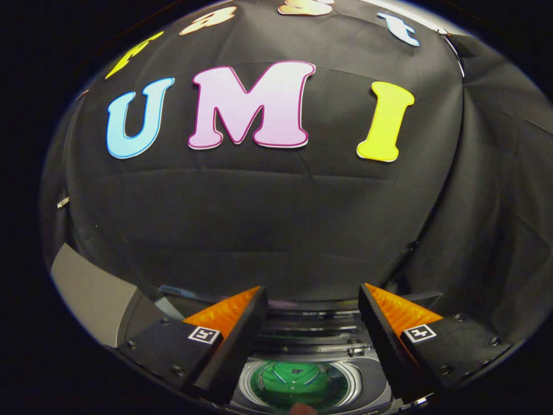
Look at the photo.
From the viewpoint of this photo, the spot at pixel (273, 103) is 45.7 cm away.
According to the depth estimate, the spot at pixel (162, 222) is 66.0 cm from the camera.
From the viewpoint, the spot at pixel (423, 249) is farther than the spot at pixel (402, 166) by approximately 10.1 cm.
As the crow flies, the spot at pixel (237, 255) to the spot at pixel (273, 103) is 62.9 cm.
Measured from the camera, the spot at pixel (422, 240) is 63.4 cm away.
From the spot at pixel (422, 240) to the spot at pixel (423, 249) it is 4.9 cm.
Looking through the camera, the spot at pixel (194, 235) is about 68.4 cm away.
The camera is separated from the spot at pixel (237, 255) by 72.7 cm.
